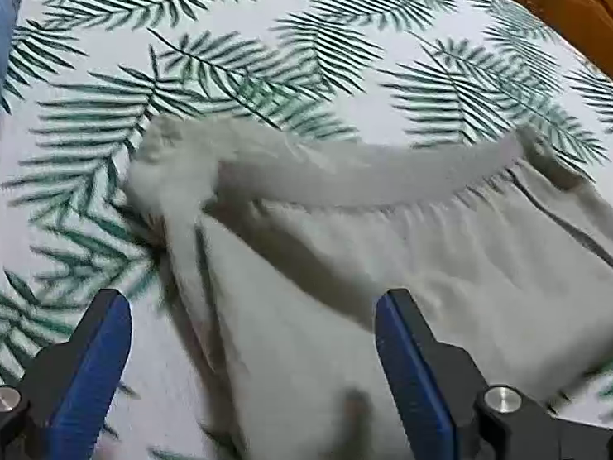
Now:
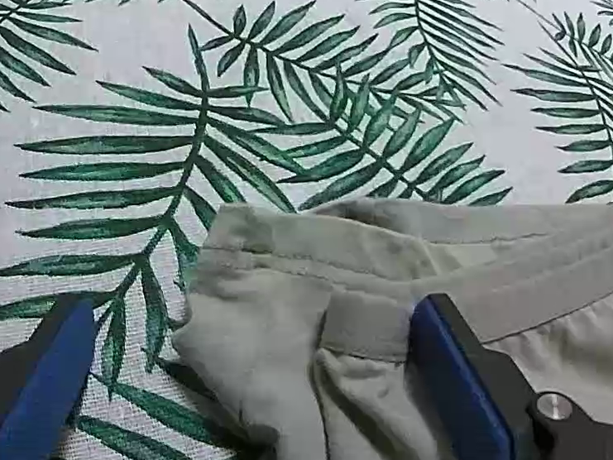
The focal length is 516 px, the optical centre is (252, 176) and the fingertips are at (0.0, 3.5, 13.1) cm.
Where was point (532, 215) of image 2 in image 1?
[366, 149]
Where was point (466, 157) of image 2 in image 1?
[326, 119]
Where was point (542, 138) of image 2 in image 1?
[396, 113]
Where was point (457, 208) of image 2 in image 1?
[305, 137]
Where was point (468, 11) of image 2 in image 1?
[358, 37]
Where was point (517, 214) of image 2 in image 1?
[361, 148]
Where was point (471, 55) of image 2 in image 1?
[351, 64]
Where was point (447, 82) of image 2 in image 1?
[326, 79]
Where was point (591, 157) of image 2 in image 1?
[438, 127]
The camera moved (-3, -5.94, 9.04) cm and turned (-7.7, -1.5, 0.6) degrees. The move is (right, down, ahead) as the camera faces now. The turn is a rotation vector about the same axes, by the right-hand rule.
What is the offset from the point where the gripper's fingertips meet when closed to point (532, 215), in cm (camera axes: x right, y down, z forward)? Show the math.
Match in image 1: (366, 149)
Lens distortion: too large to triangulate
Estimated depth: about 15.0 cm
Right of the camera: about 9.1 cm
Down from the camera: about 1.3 cm
Offset = (right, down, depth) - fingertips = (9.1, 1.3, 15.0) - (0.0, 3.5, 13.1) = (9.1, -2.2, 1.9) cm
If I closed now, would that point be between the fingertips? no
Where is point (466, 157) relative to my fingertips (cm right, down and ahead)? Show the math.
Match in image 1: (326, 119)
Lens distortion: too large to triangulate
Estimated depth: about 17.2 cm
Right of the camera: about 7.6 cm
Down from the camera: about -0.7 cm
Offset = (right, down, depth) - fingertips = (7.6, -0.7, 17.2) - (0.0, 3.5, 13.1) = (7.6, -4.2, 4.1) cm
If I closed now, would that point be between the fingertips? no
